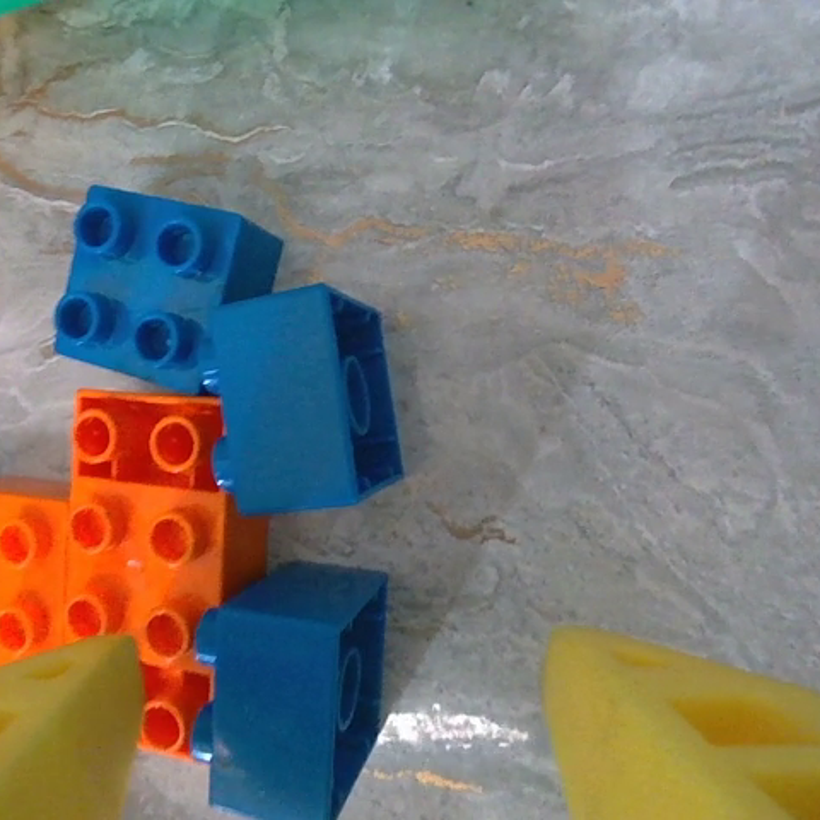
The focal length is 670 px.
Q: Which direction, left or right, would the blue square lego @ (x=156, y=263) need to go to end up on the other side of the blue brick @ (x=286, y=735) as seen by the camera?
Options: right | left
A: right
Q: Sweeping the blue brick @ (x=286, y=735) closer to the blue square lego @ (x=156, y=263): fingers go on which side of the blue brick @ (x=286, y=735), right or left, in the camera view?
Options: right | left
A: right
Q: A horizontal line sweeps down the photo from the top edge. Which of the blue square lego @ (x=156, y=263) or the blue brick @ (x=286, y=735) does it touch first?
Options: the blue brick | the blue square lego
A: the blue square lego
